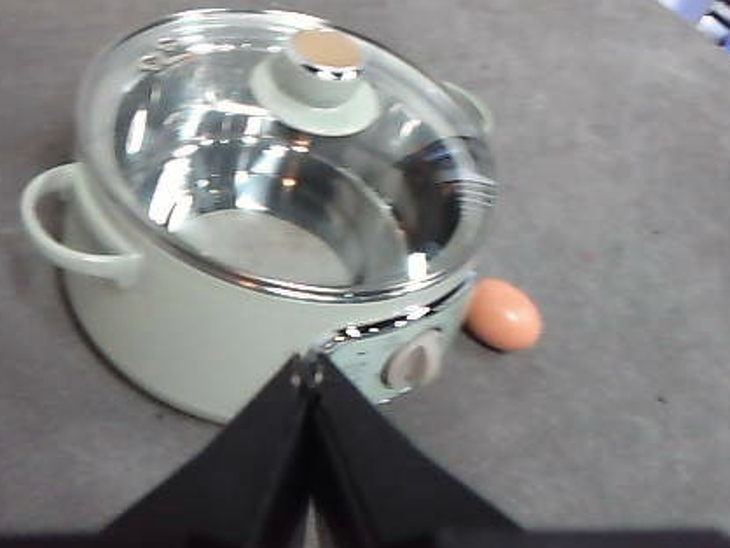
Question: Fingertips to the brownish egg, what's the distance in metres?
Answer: About 0.417 meters.

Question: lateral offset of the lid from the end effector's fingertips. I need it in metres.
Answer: 0.024 meters to the left.

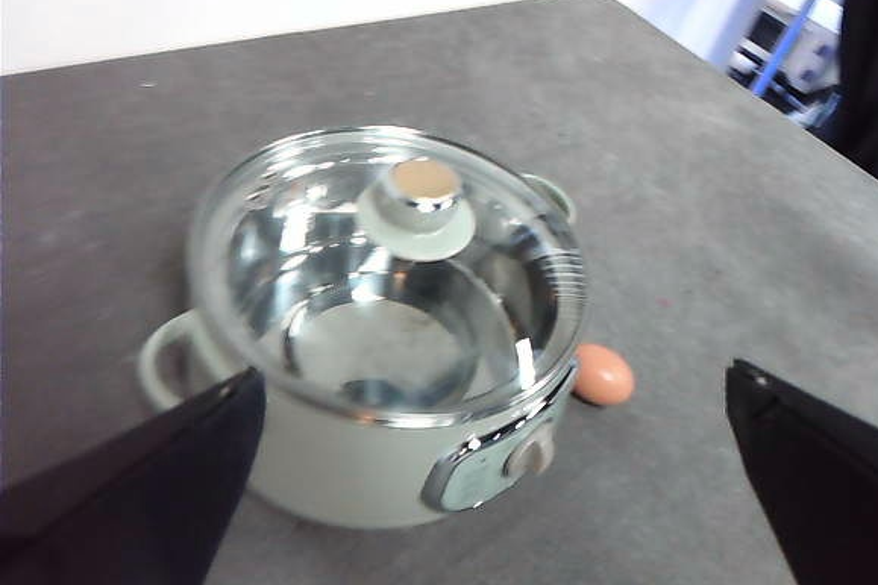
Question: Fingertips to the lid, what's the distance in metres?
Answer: About 0.402 meters.

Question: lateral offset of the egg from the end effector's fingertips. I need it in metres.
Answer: 0.082 meters to the right.

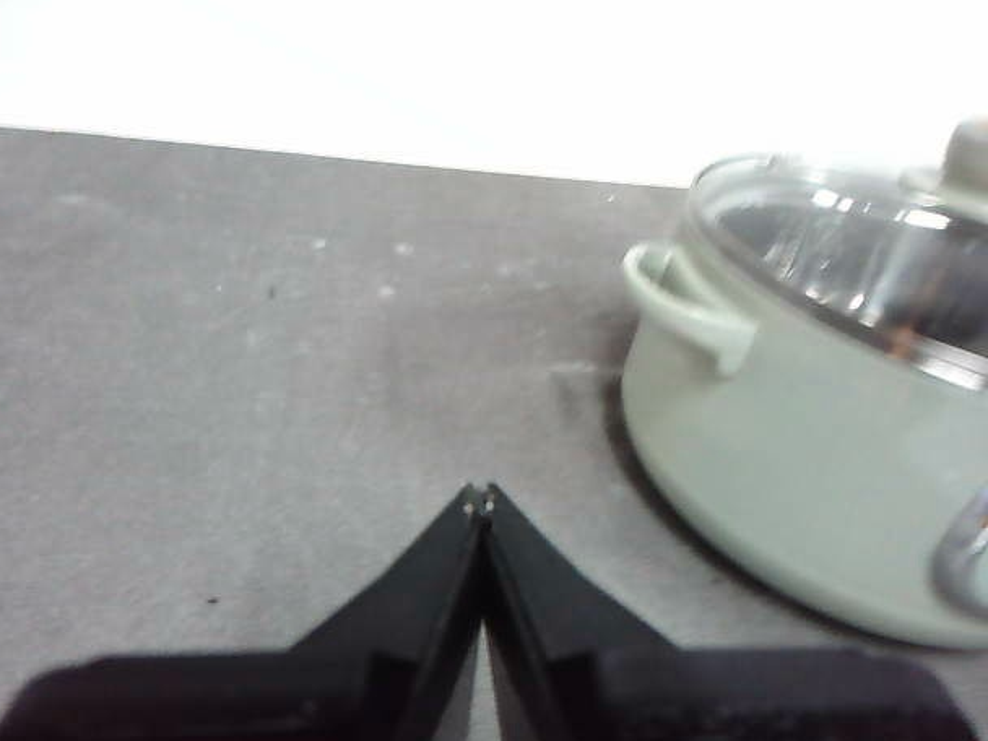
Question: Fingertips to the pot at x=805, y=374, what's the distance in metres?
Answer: About 0.191 meters.

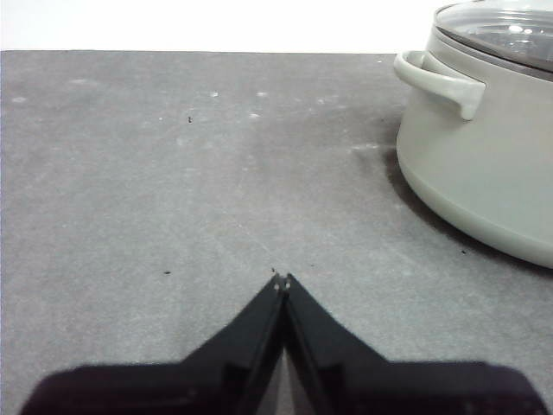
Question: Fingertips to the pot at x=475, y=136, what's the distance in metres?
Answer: About 0.192 meters.

